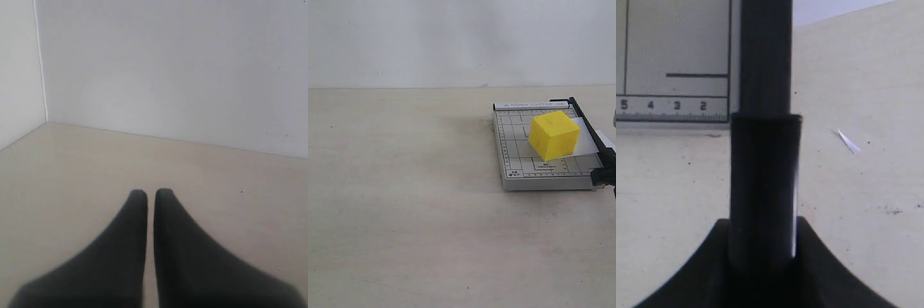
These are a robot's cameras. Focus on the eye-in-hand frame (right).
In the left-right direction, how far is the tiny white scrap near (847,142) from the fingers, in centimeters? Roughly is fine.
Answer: Just about 4 centimeters right.
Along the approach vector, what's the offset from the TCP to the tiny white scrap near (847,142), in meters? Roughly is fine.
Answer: 0.05 meters more.
